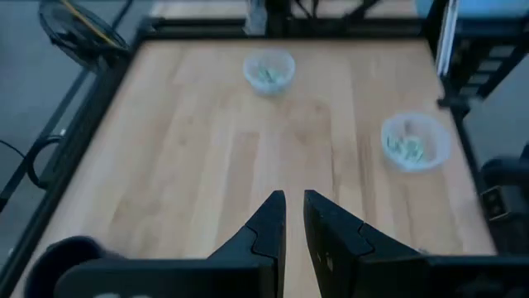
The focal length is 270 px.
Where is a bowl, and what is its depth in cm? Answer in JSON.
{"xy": [414, 136], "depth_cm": 49.0}
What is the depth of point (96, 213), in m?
0.467
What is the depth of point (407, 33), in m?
0.638
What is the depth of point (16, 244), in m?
0.433
